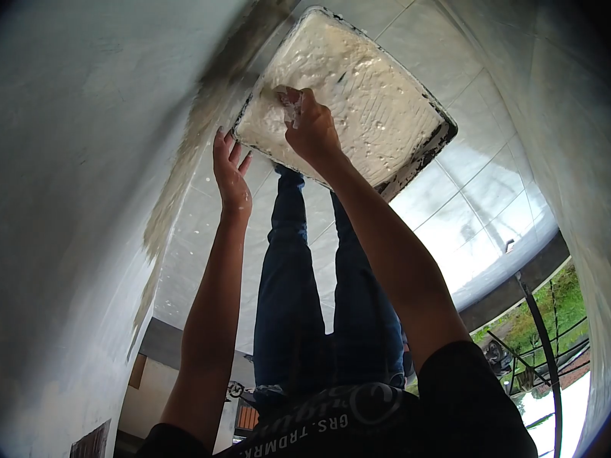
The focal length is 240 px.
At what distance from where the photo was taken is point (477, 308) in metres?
1.597

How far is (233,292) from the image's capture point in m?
0.322

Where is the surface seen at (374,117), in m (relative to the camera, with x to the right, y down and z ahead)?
(0.134, -0.212, 0.397)

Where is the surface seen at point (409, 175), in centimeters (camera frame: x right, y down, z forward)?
(22.2, -11.4, 45.4)

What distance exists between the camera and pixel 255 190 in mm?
1046

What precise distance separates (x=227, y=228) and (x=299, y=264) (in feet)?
1.015

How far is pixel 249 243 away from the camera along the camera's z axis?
1.340 metres

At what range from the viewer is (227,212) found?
32.5 centimetres

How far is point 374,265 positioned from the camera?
0.303m

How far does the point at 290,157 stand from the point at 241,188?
154 mm

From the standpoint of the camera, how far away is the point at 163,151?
16.99 inches

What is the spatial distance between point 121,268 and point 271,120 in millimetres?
537

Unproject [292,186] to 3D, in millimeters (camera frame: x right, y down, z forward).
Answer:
(-46, -152, 840)

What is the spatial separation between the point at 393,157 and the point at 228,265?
37.5 cm

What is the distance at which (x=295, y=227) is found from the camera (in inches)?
27.54

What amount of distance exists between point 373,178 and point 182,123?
17.62 inches

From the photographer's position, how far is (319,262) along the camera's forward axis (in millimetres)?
1387
